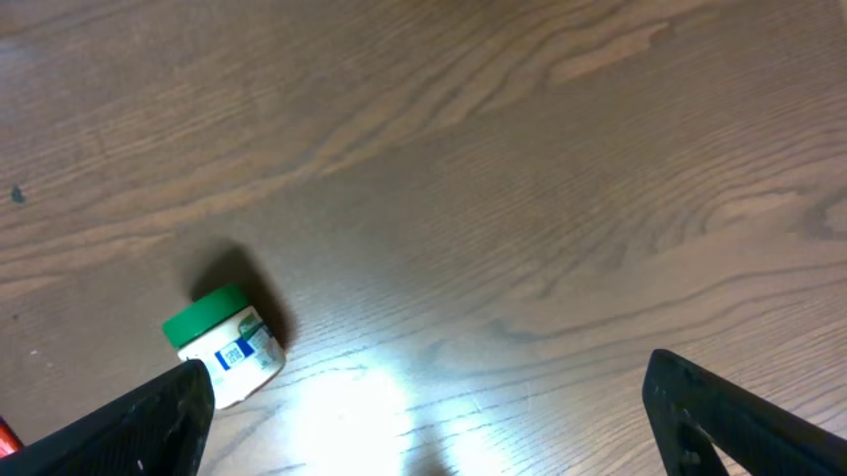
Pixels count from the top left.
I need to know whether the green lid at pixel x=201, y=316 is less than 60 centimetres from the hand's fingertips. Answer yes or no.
yes
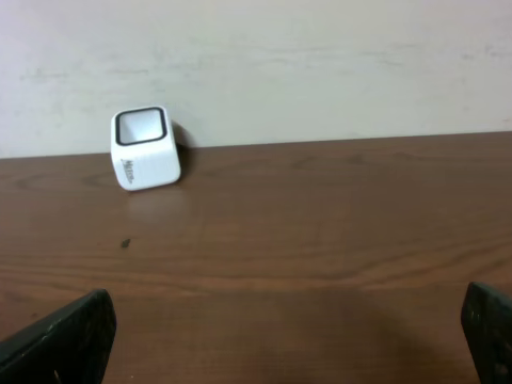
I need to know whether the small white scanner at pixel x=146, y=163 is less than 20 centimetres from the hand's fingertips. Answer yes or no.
no
